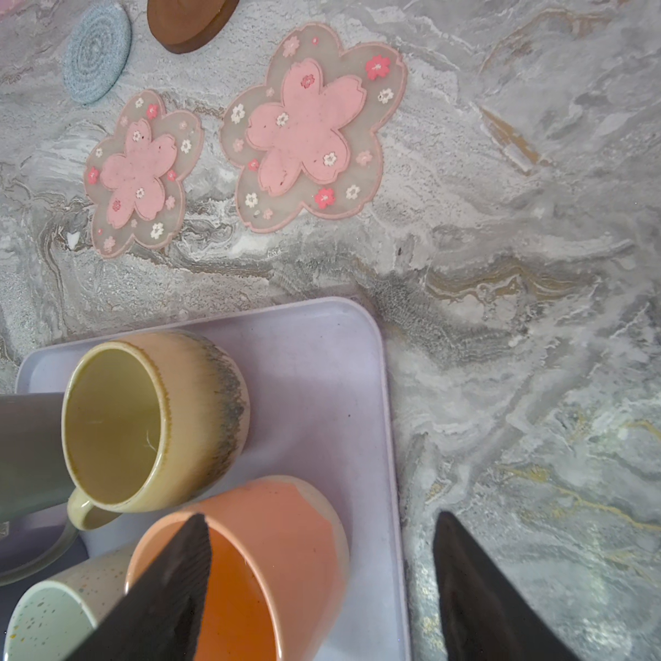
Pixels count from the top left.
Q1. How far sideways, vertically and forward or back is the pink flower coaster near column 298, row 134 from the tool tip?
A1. 1 centimeter left, 8 centimeters up, 25 centimeters forward

